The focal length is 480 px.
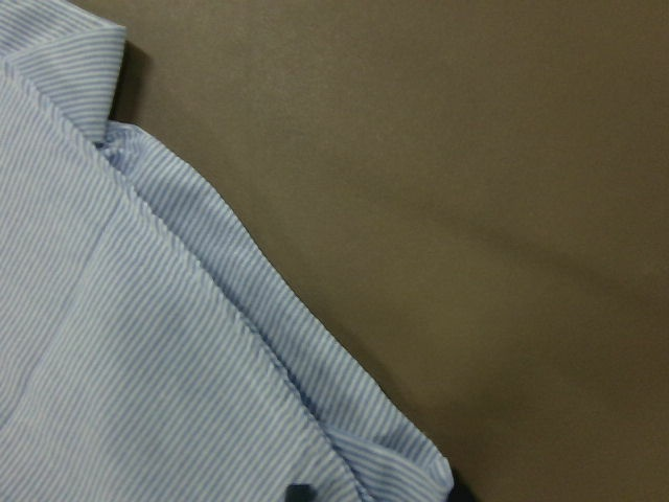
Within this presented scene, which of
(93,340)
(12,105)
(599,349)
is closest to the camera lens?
(599,349)

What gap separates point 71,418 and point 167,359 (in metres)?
0.044

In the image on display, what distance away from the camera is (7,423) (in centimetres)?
18.2

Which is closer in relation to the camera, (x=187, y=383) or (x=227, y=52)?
(x=187, y=383)

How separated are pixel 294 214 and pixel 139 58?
95mm

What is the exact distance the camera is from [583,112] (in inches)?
6.20

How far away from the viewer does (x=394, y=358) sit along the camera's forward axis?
0.162m

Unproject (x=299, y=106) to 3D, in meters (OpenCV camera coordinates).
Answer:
(-0.013, -0.053, 0.179)

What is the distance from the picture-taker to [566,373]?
0.150 meters

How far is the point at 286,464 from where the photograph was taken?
15.0 cm

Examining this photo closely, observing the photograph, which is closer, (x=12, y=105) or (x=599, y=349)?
(x=599, y=349)

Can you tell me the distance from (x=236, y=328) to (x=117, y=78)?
0.117m

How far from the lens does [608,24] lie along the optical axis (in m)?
0.159

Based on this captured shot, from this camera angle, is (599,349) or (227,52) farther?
(227,52)

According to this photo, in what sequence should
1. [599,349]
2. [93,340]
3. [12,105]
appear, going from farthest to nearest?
[12,105] > [93,340] > [599,349]

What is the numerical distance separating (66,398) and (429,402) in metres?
0.128

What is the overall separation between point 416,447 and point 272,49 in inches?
5.92

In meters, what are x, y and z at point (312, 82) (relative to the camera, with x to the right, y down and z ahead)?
(-0.009, -0.062, 0.179)

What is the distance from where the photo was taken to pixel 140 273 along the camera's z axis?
16.7 cm

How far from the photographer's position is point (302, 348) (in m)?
0.165

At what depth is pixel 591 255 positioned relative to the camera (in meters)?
0.152

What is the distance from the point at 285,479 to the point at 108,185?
119mm

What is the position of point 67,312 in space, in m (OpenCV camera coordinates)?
(-0.098, 0.023, 0.177)
